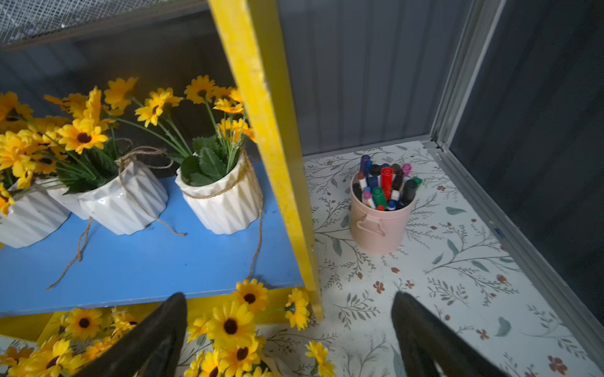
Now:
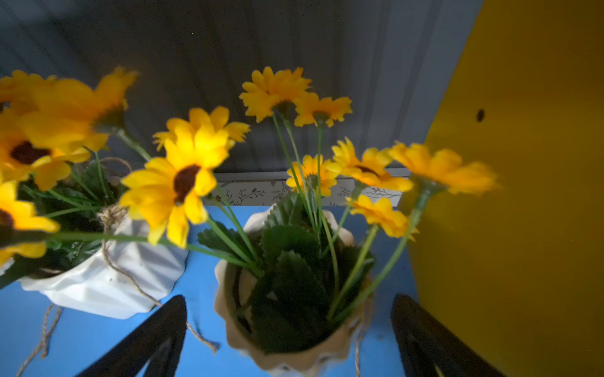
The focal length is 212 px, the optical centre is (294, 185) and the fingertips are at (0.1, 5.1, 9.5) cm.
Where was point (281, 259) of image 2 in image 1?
[201, 150]
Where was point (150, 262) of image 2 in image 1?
[144, 191]
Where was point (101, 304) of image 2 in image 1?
[118, 214]
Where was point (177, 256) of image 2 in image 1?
[160, 196]
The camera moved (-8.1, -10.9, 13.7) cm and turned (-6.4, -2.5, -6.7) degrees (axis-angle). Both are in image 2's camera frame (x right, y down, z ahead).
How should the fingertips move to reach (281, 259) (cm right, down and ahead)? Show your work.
Same point in image 1: (201, 150)
Lens distortion: small
With the camera's turn undone = (201, 150) rotated by (6.4, 2.5, 6.7) degrees = (216, 116)
Shift in y = 116 - 259 = -143 px
Pixels from centre = 116 - 185 = -69 px
Depth = (focal length * move down - pixels from centre * move ahead) / shift = (212 * (-10.9) - (-69) * 13.7) / (-143) = (-2310.8 - (-945.3)) / (-143) = -1365.5 / (-143) = 9.5 cm
Right of the camera: about -0.6 cm
Down from the camera: about 3.1 cm
Offset = (right, down, depth) - fingertips = (-0.6, 3.1, 9.5) - (0.1, 5.1, 9.5) = (-0.7, -2.0, 0.0) cm
Between the fingers? maybe
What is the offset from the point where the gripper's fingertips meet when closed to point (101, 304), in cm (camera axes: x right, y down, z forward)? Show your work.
Same point in image 1: (118, 214)
Lens distortion: small
With the camera's turn undone = (118, 214) rotated by (6.4, 2.5, 6.7) degrees = (133, 170)
Shift in y = 170 - 304 = -134 px
Pixels from centre = 170 - 185 = -15 px
Depth = (focal length * move down - pixels from centre * move ahead) / shift = (212 * (-10.9) - (-15) * 13.7) / (-134) = (-2310.8 - (-205.5)) / (-134) = -2105.3 / (-134) = 15.7 cm
Right of the camera: about -14.3 cm
Down from the camera: about 8.3 cm
Offset = (right, down, depth) - fingertips = (-14.3, 8.3, 15.7) - (0.1, 5.1, 9.5) = (-14.4, 3.2, 6.2) cm
Between the fingers? no
